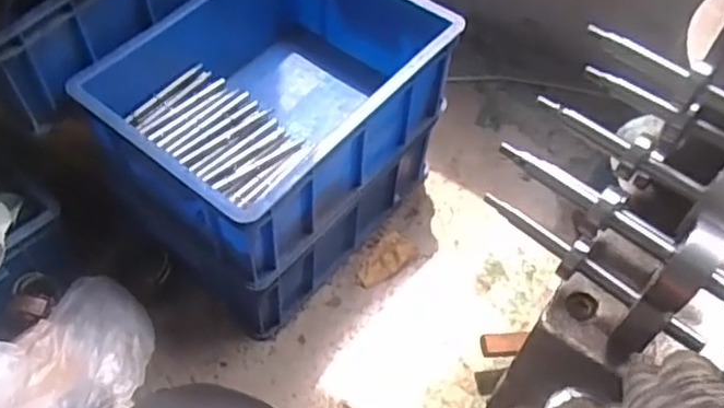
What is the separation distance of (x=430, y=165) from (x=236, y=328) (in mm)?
399

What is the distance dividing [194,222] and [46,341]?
21.0 cm

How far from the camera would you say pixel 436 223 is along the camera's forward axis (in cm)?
104.8

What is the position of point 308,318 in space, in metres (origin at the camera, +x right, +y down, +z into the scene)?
(-0.074, 0.156, 0.950)

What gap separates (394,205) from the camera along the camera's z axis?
1.06 meters

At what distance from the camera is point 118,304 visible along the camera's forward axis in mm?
825

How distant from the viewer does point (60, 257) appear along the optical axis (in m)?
0.90

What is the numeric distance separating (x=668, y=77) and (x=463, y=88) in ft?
2.73

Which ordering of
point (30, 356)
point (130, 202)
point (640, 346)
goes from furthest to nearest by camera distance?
point (130, 202) > point (30, 356) > point (640, 346)

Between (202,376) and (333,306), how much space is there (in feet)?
0.65

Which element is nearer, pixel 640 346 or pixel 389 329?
pixel 640 346

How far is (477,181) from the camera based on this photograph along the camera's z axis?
3.630ft

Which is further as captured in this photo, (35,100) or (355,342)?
(355,342)

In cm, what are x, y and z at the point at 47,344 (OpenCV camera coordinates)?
(-34.8, 15.5, 76.2)

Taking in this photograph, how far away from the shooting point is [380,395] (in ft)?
2.92

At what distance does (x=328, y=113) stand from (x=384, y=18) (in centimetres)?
14.7

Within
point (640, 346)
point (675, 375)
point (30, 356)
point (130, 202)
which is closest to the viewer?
point (675, 375)

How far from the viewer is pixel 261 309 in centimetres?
88.9

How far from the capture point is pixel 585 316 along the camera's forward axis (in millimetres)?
485

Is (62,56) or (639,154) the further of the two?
(62,56)

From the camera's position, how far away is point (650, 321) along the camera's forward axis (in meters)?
0.43

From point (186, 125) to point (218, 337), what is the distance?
0.922 feet

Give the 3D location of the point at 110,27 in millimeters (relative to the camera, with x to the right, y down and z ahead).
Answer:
(-291, -202, 816)
